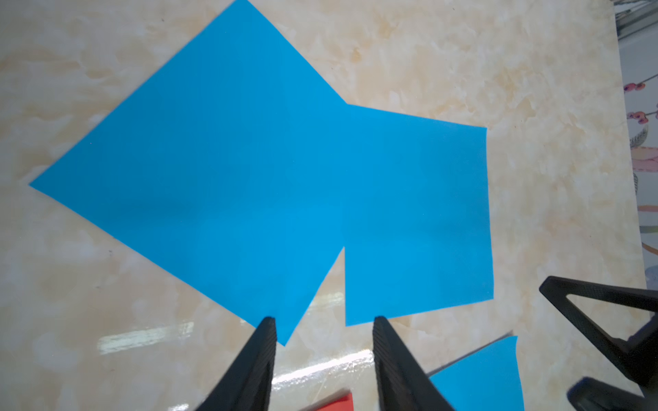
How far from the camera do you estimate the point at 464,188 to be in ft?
0.859

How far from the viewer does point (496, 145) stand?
0.286m

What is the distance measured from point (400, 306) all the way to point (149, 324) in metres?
0.202

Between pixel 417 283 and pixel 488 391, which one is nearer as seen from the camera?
pixel 417 283

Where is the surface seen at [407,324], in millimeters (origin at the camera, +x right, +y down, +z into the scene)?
(79, 113, 224)

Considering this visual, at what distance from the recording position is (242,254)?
17.6 cm

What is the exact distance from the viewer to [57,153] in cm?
14.3

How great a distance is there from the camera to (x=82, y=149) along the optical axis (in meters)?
0.147

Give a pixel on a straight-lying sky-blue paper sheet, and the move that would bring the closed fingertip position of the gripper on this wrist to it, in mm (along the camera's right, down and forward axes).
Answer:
(416, 212), offset (92, -39, 141)

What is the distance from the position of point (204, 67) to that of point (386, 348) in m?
0.206

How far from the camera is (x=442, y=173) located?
0.251 m

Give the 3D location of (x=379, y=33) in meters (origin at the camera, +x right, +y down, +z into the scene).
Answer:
(0.054, -0.160, 0.235)

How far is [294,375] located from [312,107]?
0.210 m

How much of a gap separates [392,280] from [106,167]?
0.780 ft

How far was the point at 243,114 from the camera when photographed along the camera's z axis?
0.599 ft

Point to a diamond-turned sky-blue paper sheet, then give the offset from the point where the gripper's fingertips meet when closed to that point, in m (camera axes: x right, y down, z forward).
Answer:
(199, 159), offset (-0.094, -0.079, 0.075)

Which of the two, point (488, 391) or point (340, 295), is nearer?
point (340, 295)

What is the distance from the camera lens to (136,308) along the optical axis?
0.152 m
